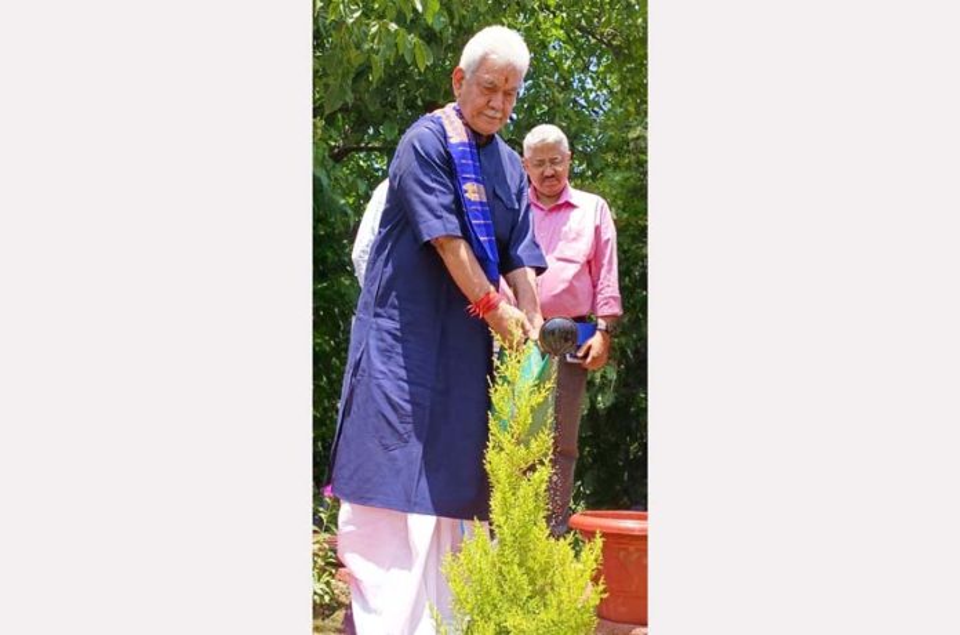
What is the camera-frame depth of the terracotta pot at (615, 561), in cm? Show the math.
Edge pixels: (609, 509), (609, 622)
Physical size across the line of sight: about 37.3 cm
Apparent size = 622 - 509 = 113 px
Focal length: about 1240 px
Depth = focal length * physical size / apparent size = 1240 * 37.3 / 113 = 409.3 cm
